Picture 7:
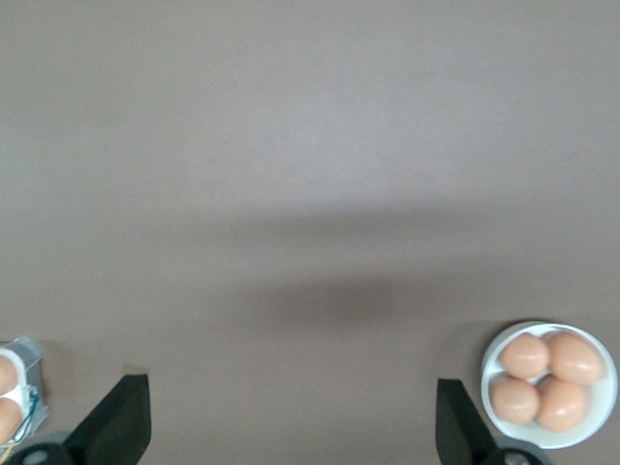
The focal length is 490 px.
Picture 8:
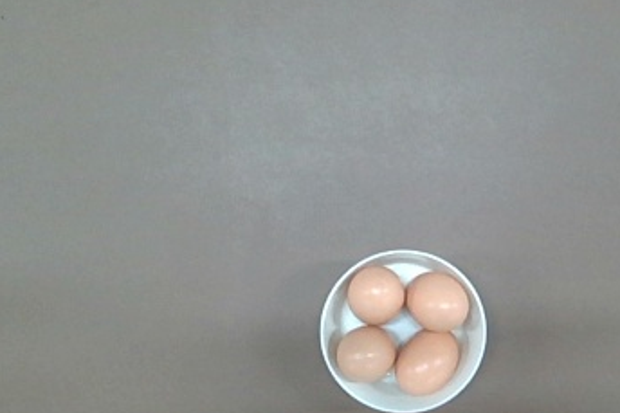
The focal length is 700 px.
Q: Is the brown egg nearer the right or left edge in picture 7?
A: right
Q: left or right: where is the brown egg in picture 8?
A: right
